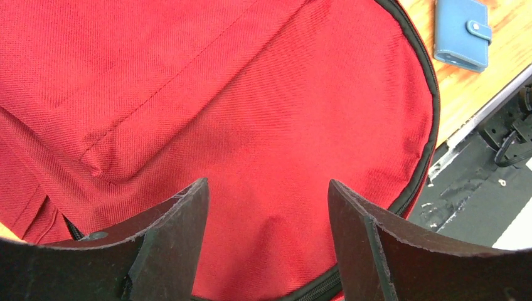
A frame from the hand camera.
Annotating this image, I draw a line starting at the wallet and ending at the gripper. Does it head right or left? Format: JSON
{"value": "left"}
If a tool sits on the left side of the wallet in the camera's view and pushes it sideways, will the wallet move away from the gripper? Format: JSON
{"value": "yes"}
